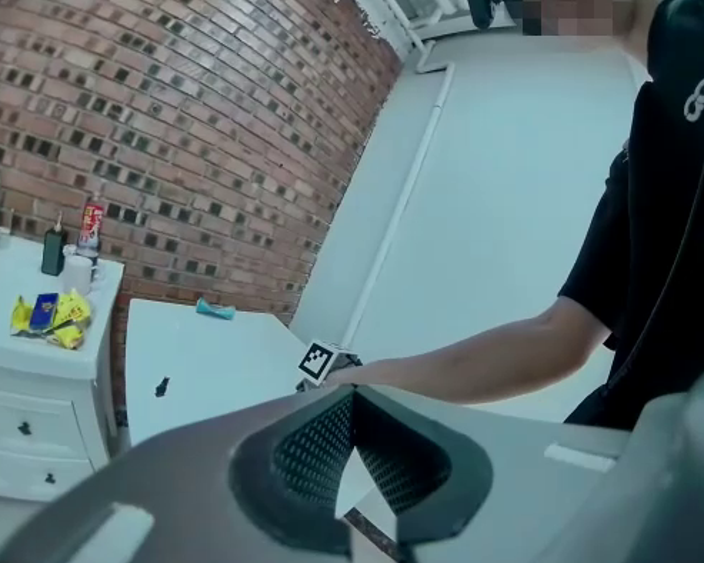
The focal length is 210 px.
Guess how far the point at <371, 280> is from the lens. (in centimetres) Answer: 90.9 centimetres
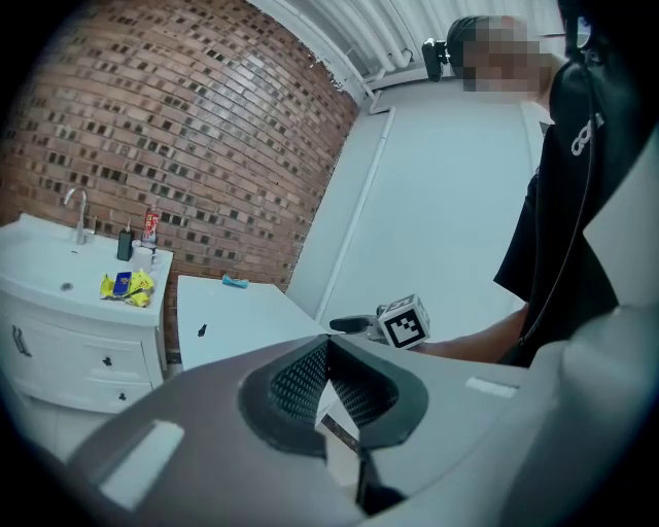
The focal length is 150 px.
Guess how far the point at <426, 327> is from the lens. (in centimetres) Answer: 20.6 centimetres
